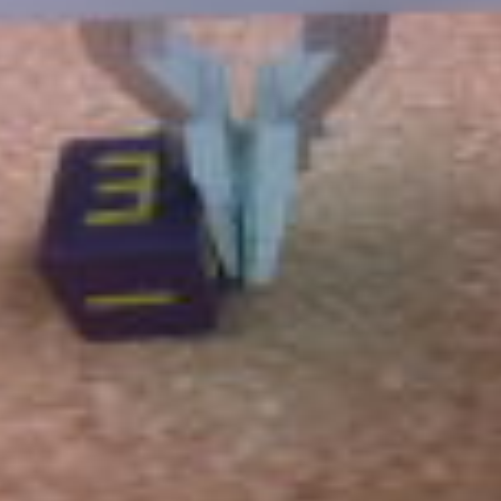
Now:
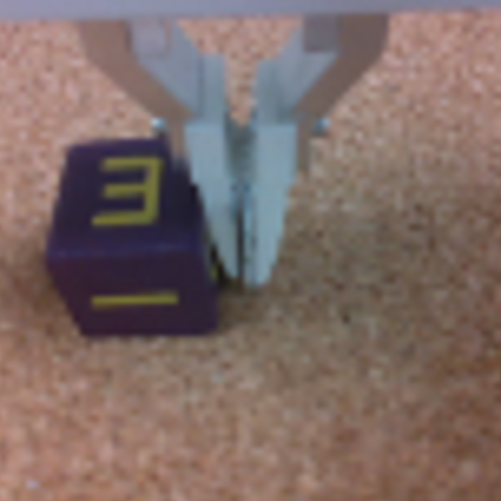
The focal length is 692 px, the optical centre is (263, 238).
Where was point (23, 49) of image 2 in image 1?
out of view
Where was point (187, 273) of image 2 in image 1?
moved
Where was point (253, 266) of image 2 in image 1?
moved
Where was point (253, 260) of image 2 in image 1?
moved
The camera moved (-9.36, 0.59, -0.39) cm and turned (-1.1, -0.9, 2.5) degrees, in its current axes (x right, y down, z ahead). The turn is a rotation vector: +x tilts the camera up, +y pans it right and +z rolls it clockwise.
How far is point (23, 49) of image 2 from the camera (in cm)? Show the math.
Match in image 1: out of view, so can't triangulate
Depth ≈ 25.1 cm
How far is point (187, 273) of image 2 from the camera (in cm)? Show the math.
Match in image 1: it moved, so can't triangulate
Depth ≈ 16.5 cm
